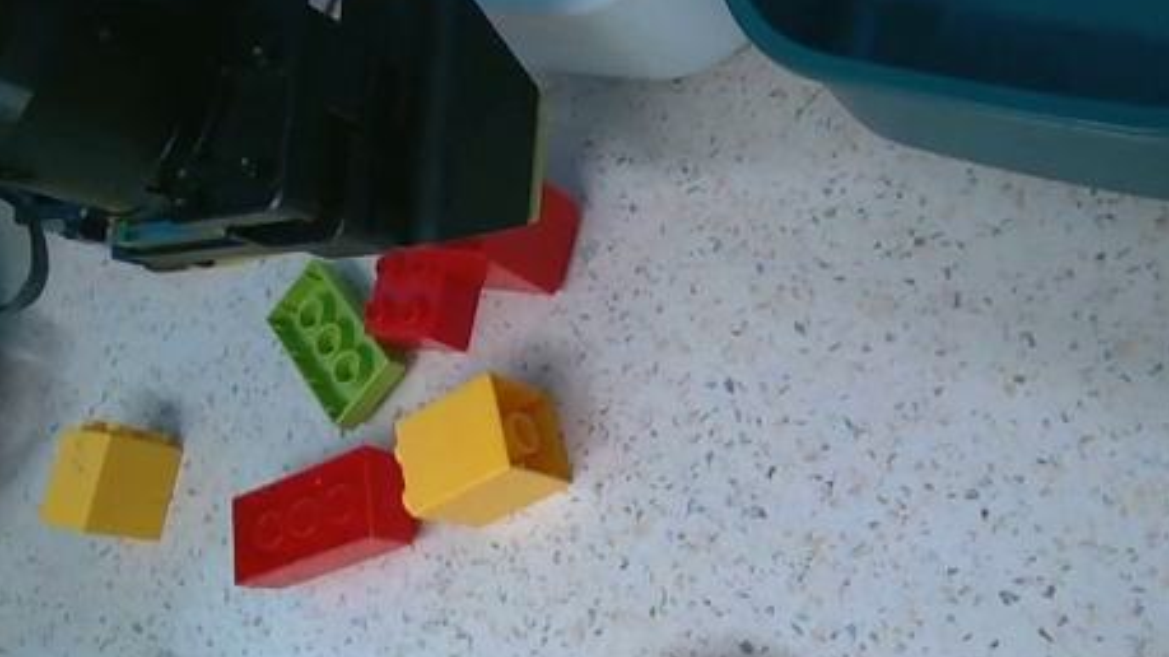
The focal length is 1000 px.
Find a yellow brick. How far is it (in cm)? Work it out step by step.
Pixel: (482, 452)
Opposite edges: (406, 489), (555, 415)
Span in pixels = sqrt((555 - 406)^2 + (489 - 415)^2) = 166 px
True span ≈ 5.0 cm
Distance from the camera = focal length * true span / span in pixels = 1000 * 5.0 / 166 = 30.1 cm
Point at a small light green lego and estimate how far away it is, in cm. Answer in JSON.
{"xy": [347, 370], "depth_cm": 35.7}
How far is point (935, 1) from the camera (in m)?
0.287
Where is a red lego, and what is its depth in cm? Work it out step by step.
Pixel: (337, 515)
Opposite edges: (299, 475), (333, 568)
Span in pixels = sqrt((333 - 299)^2 + (568 - 475)^2) = 99 px
True span ≈ 3.4 cm
Distance from the camera = focal length * true span / span in pixels = 1000 * 3.4 / 99 = 34.3 cm
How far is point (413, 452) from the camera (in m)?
0.301
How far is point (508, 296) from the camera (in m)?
0.340
